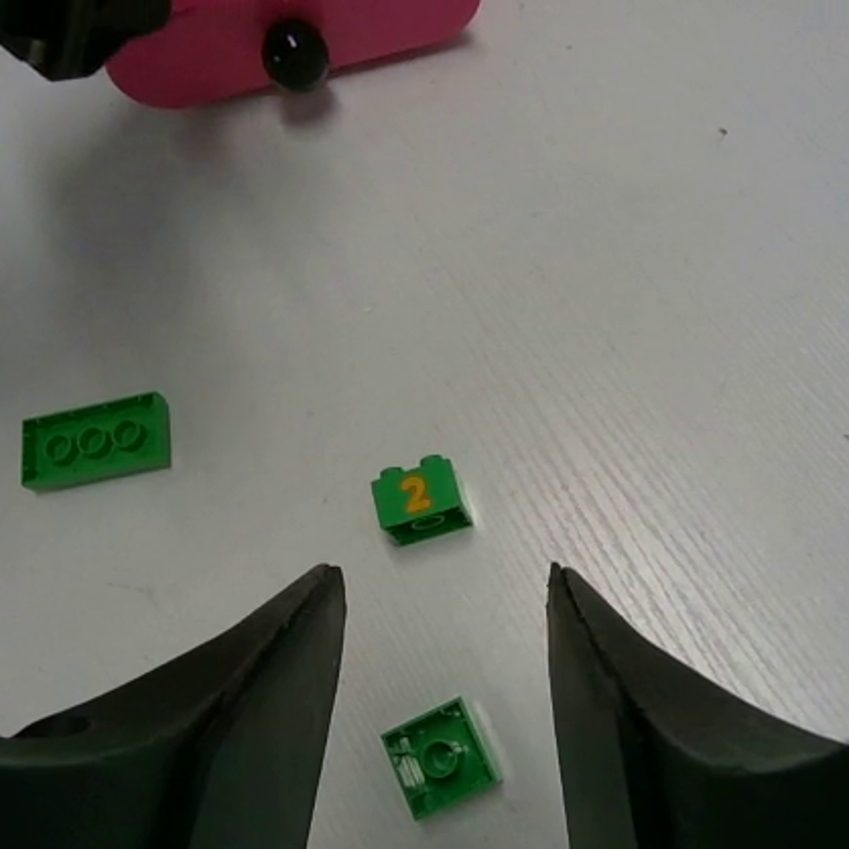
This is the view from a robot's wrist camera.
(1) Answer false or true: the green lego at pixel (x=108, y=439) is to the right of the black round knob.
Solution: false
(2) If the image's left-right axis were kept as is, which side of the black round knob would the green lego at pixel (x=108, y=439) be on: left or right?
Solution: left
